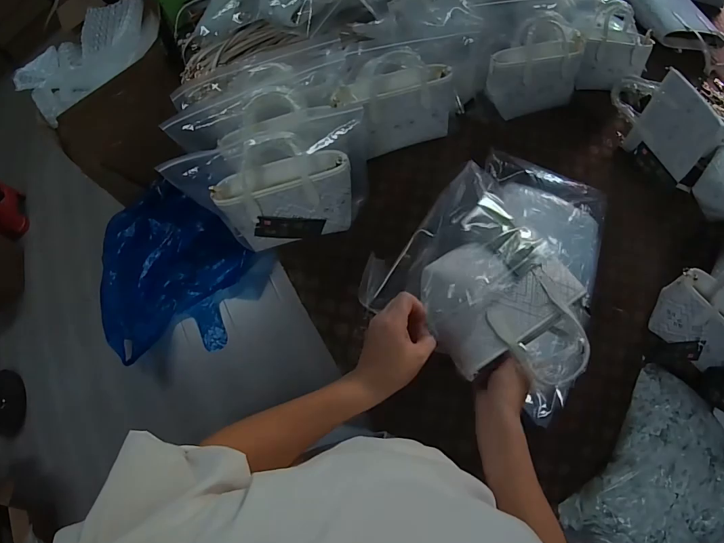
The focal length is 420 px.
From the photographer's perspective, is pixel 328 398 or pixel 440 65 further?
pixel 440 65

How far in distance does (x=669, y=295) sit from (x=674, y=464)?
10.29 inches

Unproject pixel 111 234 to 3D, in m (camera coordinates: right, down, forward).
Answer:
(-0.974, -0.169, 1.411)

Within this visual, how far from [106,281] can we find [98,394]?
0.44m

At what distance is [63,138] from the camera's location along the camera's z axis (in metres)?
1.10

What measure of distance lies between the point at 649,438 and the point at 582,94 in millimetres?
710

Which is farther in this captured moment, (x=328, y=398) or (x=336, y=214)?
(x=336, y=214)

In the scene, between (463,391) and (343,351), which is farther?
(343,351)

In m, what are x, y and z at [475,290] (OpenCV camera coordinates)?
(0.131, 0.020, 0.468)

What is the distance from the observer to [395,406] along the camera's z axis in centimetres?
62.6

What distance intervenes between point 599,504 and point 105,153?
1.61m

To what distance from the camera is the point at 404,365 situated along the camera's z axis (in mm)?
433

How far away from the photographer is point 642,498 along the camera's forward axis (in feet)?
1.45

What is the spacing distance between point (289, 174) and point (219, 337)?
1.02 metres

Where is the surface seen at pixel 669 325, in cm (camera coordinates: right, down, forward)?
(49.1, 7.1, 52.8)

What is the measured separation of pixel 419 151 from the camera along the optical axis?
0.76 m

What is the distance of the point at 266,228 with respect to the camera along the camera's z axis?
65.1 cm

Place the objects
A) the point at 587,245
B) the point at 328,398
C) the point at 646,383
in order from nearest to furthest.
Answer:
the point at 328,398 → the point at 646,383 → the point at 587,245

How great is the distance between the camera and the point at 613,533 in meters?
0.43

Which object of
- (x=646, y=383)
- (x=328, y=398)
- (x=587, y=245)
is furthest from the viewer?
(x=587, y=245)

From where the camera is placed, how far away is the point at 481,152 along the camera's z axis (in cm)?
76.4

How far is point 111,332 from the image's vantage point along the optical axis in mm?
1314

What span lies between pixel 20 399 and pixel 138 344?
80.8 centimetres
